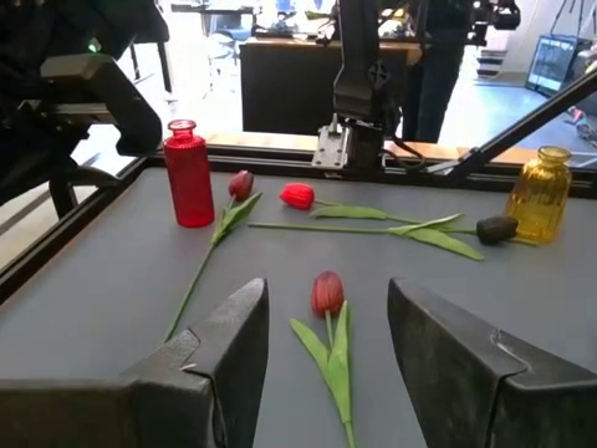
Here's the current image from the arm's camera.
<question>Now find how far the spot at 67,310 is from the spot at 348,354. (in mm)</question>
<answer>282 millimetres</answer>
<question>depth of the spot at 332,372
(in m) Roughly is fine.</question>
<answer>0.33 metres</answer>
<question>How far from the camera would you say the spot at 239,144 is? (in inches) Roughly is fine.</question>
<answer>30 inches</answer>
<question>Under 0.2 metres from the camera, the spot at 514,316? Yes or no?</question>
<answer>no</answer>
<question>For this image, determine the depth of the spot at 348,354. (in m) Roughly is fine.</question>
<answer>0.34 metres</answer>
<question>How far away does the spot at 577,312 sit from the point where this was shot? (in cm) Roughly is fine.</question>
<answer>40 centimetres</answer>
